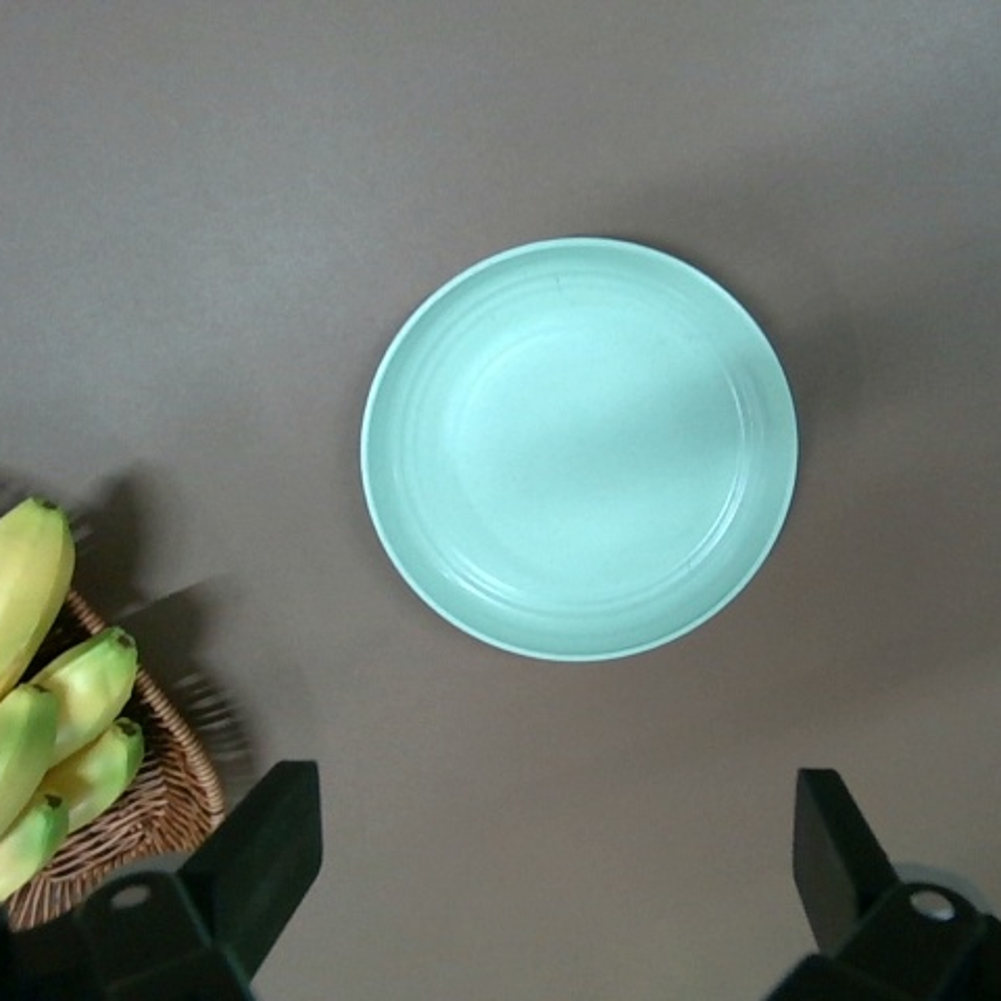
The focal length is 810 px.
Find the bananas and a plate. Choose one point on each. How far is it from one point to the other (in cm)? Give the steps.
Bananas: at (11, 691), depth ≈ 33.0 cm
Plate: at (580, 449), depth ≈ 38.8 cm
Gap in the image plane ≈ 25.5 cm
Depth gap = 38.8 - 33.0 = 5.8 cm
Straight-line distance = √(gap in the image plane² + depth gap²) = √(25.5² + 5.8²) = 26.2 cm
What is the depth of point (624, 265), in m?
0.351
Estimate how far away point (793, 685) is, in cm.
44.3
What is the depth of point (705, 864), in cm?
47.8
